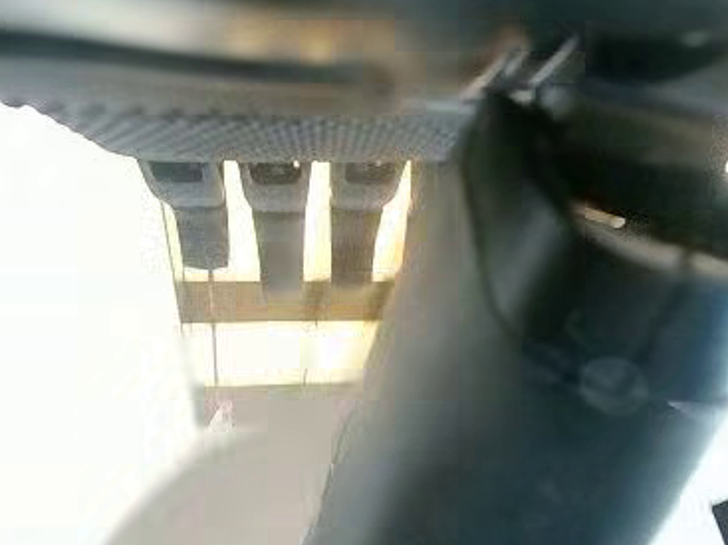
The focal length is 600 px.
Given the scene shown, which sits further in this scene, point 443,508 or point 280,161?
point 280,161

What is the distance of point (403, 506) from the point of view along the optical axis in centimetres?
6.2

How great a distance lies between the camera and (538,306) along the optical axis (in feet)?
0.17

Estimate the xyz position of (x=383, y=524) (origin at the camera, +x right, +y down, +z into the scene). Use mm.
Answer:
(2, 28, 65)

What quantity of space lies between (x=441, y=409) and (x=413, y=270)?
0.050ft

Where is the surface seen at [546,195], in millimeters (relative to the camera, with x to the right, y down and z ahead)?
(15, -6, 52)

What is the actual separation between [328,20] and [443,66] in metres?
0.01

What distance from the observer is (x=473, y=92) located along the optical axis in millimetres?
73

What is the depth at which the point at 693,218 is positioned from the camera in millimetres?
58

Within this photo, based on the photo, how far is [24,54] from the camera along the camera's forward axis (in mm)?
62

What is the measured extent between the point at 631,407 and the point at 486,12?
0.04m

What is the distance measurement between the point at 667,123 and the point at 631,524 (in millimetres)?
41

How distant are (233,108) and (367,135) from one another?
17mm

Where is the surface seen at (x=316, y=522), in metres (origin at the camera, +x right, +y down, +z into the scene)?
(-0.007, 0.034, 0.080)

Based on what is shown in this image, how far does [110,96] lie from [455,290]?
0.04 metres

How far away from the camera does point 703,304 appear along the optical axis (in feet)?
0.17

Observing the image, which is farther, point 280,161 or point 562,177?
point 280,161

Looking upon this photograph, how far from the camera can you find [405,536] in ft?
0.21

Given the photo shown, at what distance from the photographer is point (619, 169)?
0.06 meters

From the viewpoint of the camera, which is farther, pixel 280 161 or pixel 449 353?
pixel 280 161

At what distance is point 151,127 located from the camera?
0.253 feet
